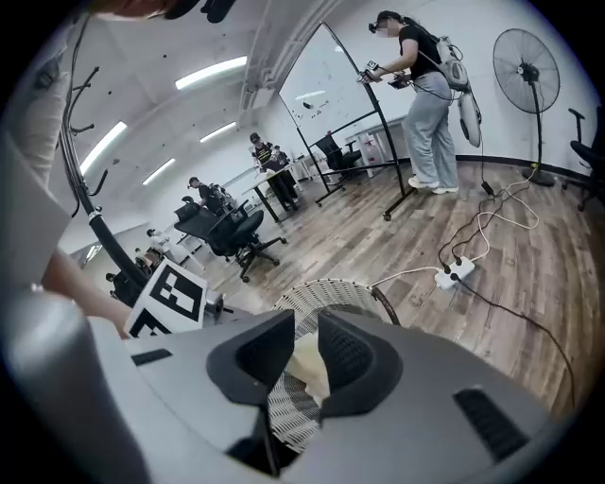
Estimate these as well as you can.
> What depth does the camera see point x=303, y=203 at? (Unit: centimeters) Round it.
272 cm
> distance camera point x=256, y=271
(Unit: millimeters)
1518 mm
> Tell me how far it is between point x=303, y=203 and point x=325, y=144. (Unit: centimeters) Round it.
114 cm
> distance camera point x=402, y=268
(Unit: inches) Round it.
29 in
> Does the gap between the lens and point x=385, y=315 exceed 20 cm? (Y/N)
Y
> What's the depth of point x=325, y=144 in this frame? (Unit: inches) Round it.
85 in
